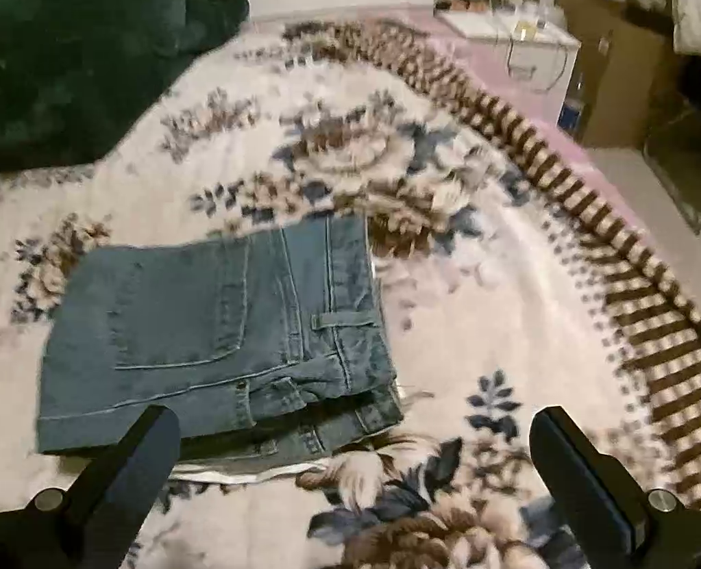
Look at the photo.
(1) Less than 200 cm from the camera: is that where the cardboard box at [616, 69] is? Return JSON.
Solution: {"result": true}
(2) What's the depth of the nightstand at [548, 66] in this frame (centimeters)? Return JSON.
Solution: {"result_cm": 118.6}
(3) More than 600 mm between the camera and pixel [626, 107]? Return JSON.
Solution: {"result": true}
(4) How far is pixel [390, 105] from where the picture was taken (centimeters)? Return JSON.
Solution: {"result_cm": 71.6}
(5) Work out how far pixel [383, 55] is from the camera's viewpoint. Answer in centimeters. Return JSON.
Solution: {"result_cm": 85.4}
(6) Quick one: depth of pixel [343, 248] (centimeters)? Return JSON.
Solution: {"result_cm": 37.1}
